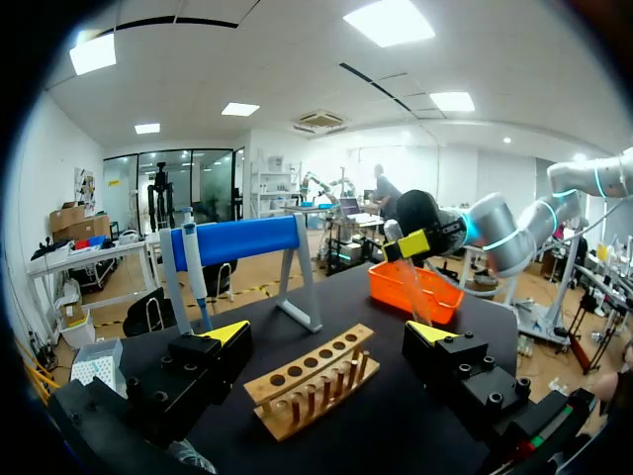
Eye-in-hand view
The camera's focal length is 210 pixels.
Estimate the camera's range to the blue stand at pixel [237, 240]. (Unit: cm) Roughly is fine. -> ~36 centimeters
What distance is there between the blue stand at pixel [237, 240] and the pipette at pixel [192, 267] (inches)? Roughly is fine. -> ~4 inches
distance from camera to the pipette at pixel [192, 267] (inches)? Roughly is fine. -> ~11 inches
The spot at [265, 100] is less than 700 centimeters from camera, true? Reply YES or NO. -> YES
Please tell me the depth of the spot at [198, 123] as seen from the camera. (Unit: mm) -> ~3217 millimeters
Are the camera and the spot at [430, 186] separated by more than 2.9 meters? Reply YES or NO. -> YES
